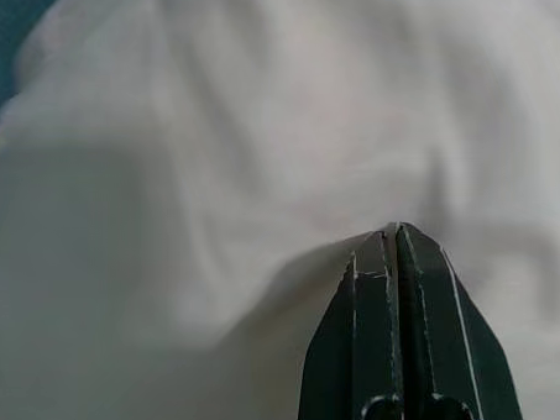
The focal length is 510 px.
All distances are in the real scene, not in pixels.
distance from the spot at (270, 147) to the spot at (134, 234) is roughly three centimetres
Of the spot at (495, 397) and the spot at (190, 132), nearest the camera position is the spot at (495, 397).
Relative to the camera, the spot at (270, 147) sits at a depth of ten centimetres.
From the spot at (268, 206) to the spot at (267, 111) it is two centimetres.
